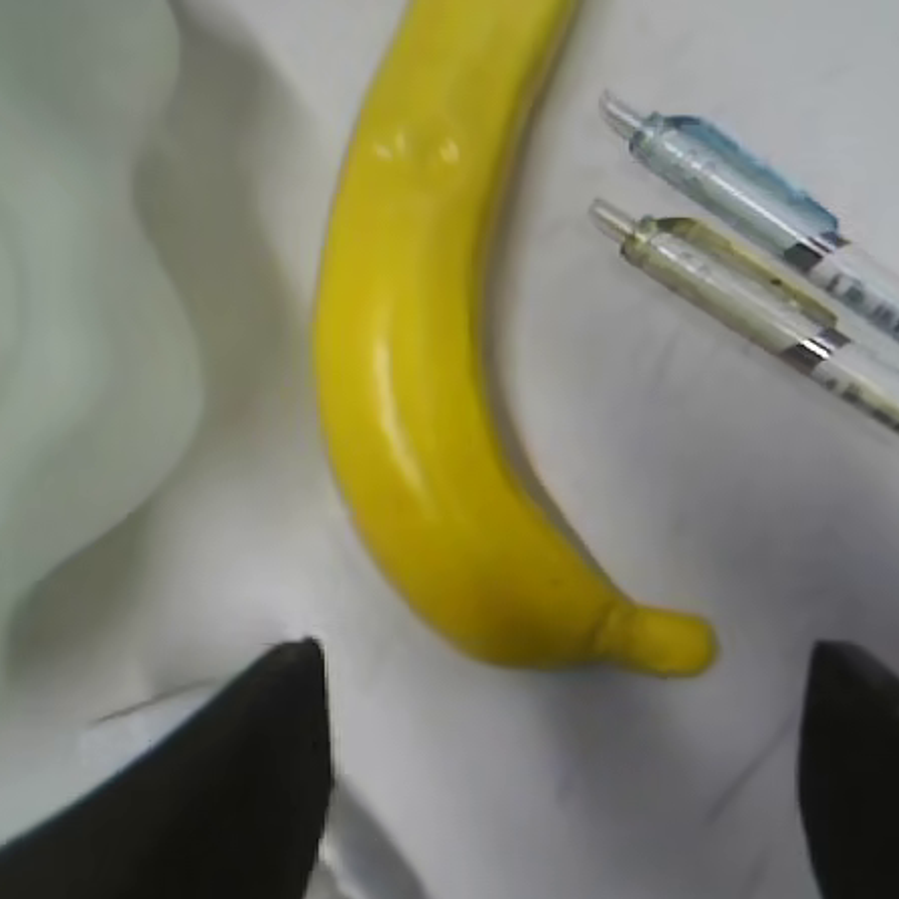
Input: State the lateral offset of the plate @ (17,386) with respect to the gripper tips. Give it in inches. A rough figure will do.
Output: Left: 5 inches.
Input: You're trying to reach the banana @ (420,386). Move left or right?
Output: Left.
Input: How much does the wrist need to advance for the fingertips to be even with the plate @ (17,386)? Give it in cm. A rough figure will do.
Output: Approximately 12 centimeters.
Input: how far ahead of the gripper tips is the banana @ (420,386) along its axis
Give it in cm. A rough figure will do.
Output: Approximately 9 centimeters.
